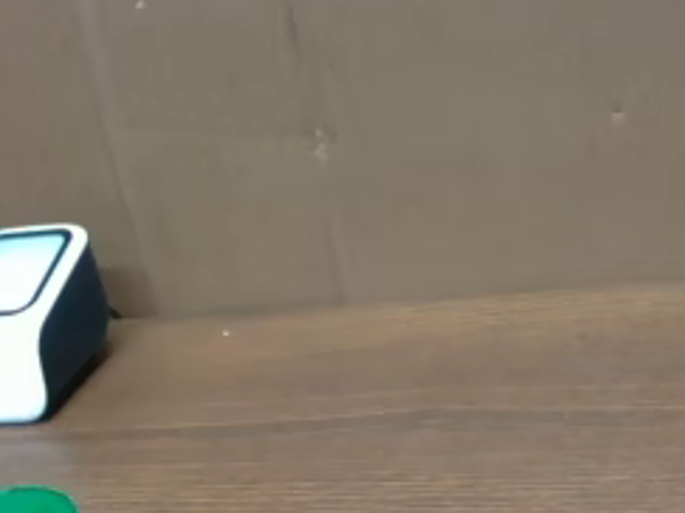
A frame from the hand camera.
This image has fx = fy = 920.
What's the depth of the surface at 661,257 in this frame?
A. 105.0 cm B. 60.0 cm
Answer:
B
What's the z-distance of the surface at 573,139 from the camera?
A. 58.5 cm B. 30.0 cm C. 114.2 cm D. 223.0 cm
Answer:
A
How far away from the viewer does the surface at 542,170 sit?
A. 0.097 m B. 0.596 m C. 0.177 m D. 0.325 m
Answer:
B
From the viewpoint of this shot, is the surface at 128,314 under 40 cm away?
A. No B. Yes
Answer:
A
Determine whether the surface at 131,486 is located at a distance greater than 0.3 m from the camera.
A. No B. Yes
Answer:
B
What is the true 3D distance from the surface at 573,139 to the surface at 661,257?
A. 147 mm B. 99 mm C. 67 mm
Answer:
B
